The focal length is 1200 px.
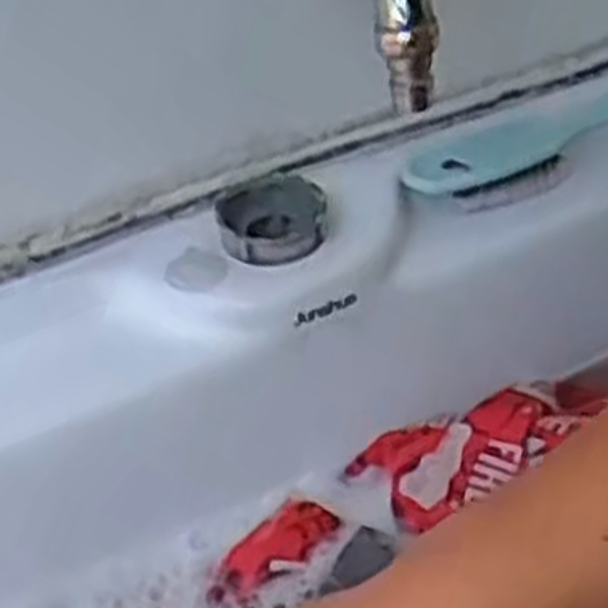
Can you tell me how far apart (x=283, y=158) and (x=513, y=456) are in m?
0.184

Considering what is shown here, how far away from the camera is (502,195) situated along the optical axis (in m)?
0.591

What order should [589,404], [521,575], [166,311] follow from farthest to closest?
[589,404] > [166,311] > [521,575]

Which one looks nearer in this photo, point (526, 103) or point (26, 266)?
point (26, 266)

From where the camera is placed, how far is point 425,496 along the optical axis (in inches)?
21.57

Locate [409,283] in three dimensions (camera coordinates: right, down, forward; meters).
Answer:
(0.051, -0.010, 0.574)

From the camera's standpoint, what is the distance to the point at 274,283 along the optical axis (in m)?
0.539

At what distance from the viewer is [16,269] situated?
1.807ft

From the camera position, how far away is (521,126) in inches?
24.31

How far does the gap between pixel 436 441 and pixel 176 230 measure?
158 mm

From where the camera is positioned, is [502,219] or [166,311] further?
[502,219]

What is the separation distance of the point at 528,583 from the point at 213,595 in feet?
0.695

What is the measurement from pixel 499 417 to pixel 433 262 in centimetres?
8.1

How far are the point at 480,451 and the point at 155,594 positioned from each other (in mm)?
161

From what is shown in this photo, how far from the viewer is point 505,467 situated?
538mm

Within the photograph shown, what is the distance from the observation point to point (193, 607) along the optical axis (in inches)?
21.00

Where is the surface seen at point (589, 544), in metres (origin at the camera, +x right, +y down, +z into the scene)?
(0.085, 0.072, 0.353)

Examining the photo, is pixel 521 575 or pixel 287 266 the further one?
pixel 287 266

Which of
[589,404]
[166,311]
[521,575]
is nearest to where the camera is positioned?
[521,575]

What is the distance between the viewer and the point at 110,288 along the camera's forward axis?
537 millimetres

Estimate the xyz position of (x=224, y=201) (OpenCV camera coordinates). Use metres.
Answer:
(-0.037, -0.047, 0.556)

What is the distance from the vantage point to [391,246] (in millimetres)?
561

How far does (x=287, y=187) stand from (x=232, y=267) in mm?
51
